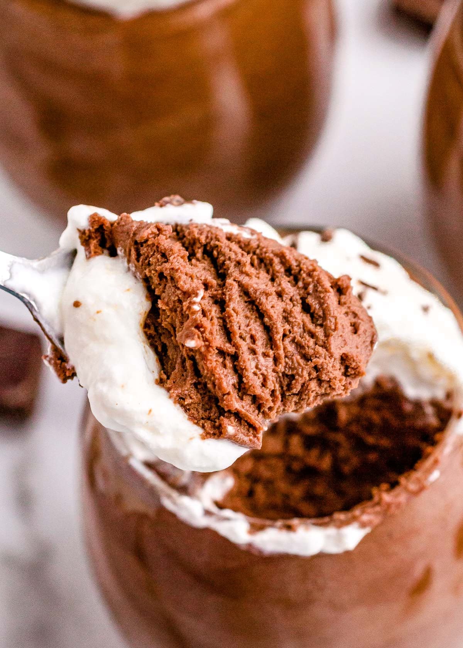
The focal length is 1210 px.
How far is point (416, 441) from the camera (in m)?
0.227
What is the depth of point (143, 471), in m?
0.213
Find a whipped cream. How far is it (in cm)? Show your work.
Location: (127, 347)
Edge pixels: (91, 207), (164, 460)
Size in pixels = sqrt((164 - 91)**2 + (460 - 207)**2) = 263 px
True size ~ 4.1 cm
Depth = focal length * true size / size in pixels = 1210 * 4.1 / 263 = 18.9 cm
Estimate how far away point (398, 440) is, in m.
0.230
